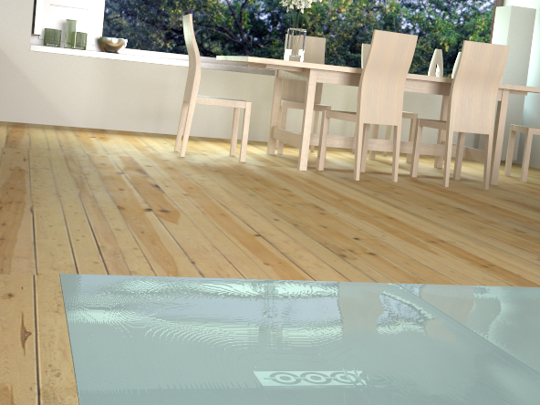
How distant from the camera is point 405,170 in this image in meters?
6.50

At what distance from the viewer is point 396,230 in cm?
376

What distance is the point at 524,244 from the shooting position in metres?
3.75

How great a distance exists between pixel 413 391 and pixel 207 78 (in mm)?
5931

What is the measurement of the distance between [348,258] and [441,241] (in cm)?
72

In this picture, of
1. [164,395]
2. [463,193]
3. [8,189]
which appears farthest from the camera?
[463,193]

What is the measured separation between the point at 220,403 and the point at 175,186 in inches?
110

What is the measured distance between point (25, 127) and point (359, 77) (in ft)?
9.44

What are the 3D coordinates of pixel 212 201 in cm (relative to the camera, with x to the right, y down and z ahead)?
(-29, -1, 402)

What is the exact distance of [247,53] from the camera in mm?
7969

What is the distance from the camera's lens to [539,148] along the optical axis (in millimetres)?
7978

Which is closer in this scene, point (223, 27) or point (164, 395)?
point (164, 395)

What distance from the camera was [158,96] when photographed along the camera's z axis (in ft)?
24.1

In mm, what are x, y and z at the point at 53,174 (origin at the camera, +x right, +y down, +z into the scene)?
(-1162, -149, 4313)

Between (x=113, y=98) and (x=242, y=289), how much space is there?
5.10 meters

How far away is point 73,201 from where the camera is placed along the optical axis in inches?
142

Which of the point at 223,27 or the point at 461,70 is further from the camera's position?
the point at 223,27

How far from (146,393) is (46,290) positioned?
72 cm

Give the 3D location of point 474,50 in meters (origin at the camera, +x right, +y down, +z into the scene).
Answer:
(1.40, -1.04, 5.50)

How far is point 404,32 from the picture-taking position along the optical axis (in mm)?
8416

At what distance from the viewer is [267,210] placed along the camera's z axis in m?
3.93

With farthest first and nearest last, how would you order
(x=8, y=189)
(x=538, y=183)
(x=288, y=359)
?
(x=538, y=183) > (x=8, y=189) > (x=288, y=359)
